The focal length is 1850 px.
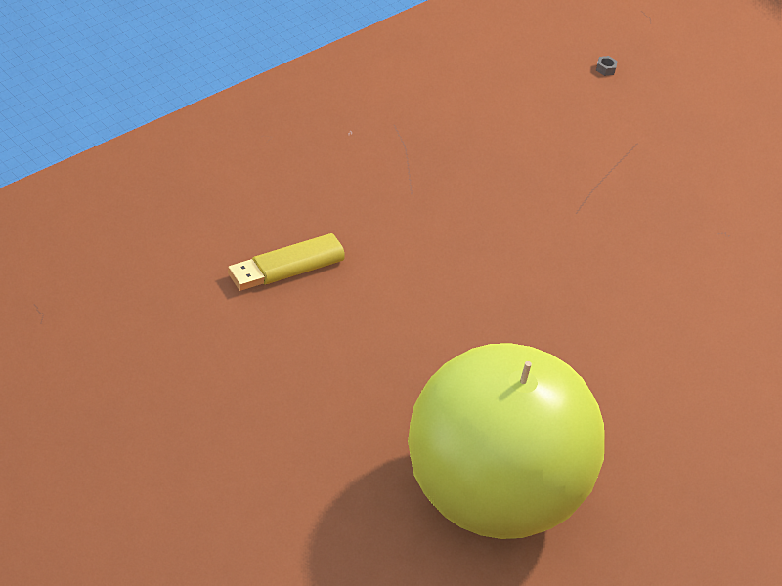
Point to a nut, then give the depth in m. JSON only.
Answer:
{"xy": [606, 65], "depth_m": 0.952}

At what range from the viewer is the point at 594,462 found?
2.307ft

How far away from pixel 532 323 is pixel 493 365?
118mm

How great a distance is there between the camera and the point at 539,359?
27.90 inches

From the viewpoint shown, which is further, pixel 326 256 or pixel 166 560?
pixel 326 256

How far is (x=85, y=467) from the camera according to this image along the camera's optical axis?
0.730m

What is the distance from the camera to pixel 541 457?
68.6 centimetres

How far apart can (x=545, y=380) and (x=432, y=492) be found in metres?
0.061

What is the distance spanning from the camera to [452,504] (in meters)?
0.701

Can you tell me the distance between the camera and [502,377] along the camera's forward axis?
27.47 inches

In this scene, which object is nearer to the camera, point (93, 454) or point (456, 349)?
point (93, 454)

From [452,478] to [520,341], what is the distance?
12.9cm

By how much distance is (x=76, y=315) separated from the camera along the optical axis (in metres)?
0.784

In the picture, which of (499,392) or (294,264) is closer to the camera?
(499,392)

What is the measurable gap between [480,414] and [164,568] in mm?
134

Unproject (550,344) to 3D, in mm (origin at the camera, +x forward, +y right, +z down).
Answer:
(810, 70, 22)

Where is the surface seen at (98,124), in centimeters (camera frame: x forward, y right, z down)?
(199.4, -31.6, -18.2)

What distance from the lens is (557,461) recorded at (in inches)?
27.12
